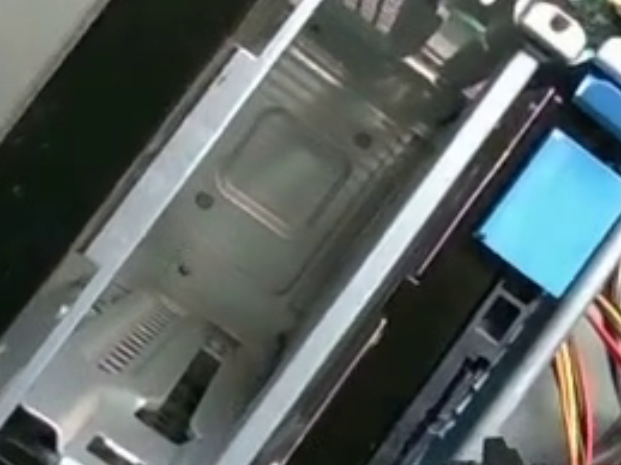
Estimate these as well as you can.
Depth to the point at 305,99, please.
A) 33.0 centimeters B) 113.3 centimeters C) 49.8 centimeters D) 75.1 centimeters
A
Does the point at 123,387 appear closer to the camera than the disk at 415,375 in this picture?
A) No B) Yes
A
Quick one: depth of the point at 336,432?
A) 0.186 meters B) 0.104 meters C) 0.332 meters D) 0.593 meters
A
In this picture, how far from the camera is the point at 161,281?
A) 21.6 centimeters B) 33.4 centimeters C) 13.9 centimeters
B
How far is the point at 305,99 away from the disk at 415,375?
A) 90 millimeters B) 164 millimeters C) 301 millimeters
B
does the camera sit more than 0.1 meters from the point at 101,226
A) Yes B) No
A
